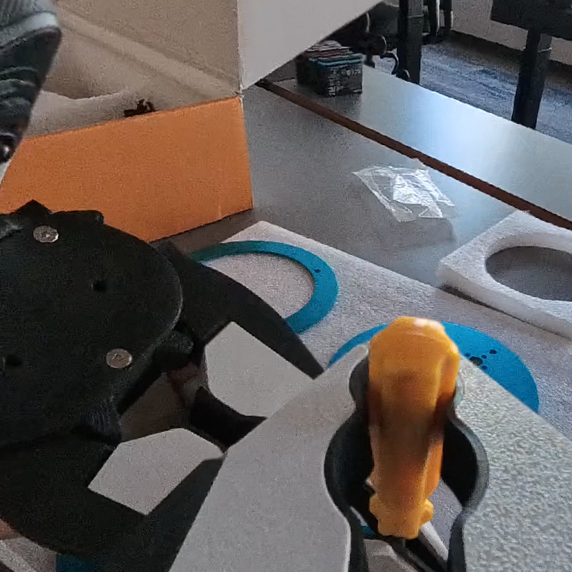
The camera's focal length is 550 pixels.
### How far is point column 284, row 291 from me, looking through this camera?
15.2 in

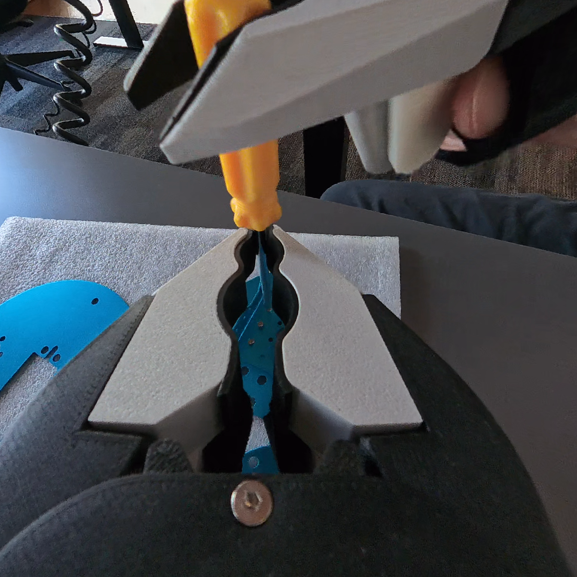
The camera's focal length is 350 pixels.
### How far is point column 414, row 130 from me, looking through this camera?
3.5 in

